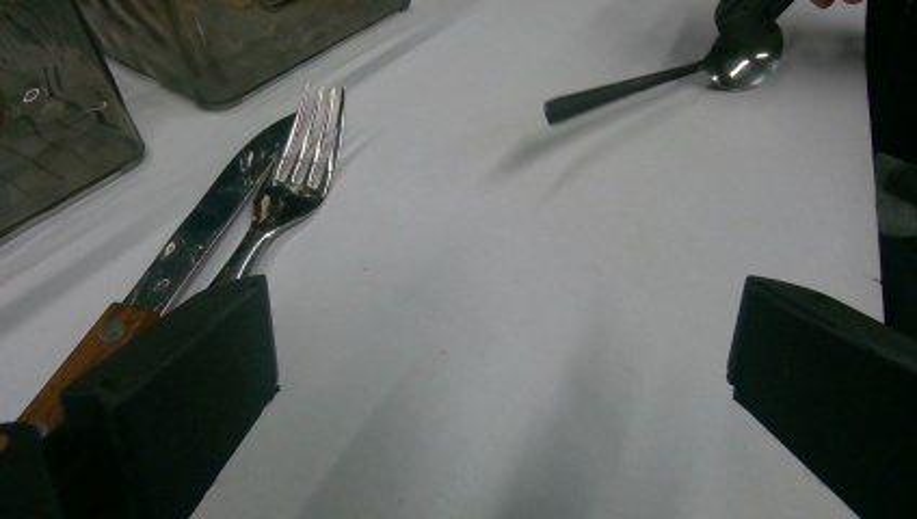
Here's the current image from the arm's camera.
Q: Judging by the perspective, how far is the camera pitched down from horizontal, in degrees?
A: 51 deg
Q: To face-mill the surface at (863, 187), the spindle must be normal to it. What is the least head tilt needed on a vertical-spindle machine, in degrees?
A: 0 deg
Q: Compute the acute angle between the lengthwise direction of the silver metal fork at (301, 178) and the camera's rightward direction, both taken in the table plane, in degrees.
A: 86 deg
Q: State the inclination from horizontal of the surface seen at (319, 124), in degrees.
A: 4 deg
